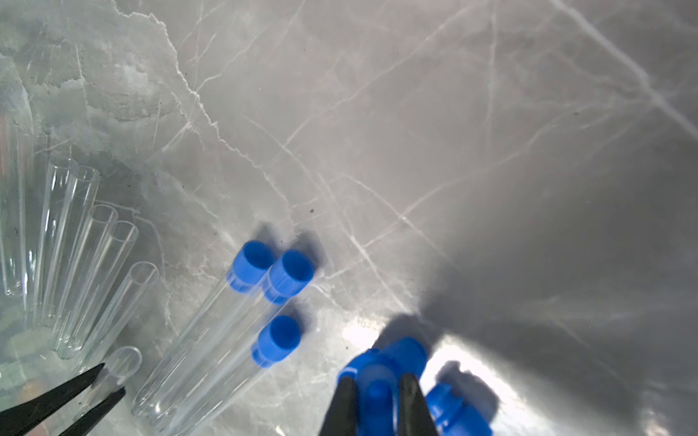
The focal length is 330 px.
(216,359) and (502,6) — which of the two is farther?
(216,359)

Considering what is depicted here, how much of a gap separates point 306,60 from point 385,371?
0.109m

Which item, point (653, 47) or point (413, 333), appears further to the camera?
point (413, 333)

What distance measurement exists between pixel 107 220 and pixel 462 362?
0.784 feet

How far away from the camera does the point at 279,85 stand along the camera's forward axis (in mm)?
139

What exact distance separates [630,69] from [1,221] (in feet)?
1.627

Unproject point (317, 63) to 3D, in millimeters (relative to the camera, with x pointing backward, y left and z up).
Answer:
(-128, 12, 57)

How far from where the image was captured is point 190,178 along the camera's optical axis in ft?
0.584

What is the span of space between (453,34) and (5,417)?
0.277 meters

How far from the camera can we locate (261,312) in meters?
0.160

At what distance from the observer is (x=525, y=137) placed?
0.303 feet

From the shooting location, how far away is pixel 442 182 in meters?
0.107

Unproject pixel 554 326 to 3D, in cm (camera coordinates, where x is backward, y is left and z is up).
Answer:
(-9.4, -6.1, -3.0)

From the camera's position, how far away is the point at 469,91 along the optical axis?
0.099 meters

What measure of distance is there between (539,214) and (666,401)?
0.055 metres

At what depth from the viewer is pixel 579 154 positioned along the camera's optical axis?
0.281 ft

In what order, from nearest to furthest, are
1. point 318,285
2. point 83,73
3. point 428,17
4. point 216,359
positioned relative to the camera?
point 428,17
point 318,285
point 216,359
point 83,73

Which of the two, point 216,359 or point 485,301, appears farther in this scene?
point 216,359

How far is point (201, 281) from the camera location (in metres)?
0.183

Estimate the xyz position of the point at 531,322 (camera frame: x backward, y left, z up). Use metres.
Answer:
(-0.097, -0.056, -0.030)

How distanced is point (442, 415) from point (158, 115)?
7.62 inches

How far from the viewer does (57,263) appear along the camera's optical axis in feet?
0.929

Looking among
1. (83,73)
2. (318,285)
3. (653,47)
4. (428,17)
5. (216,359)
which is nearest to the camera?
(653,47)
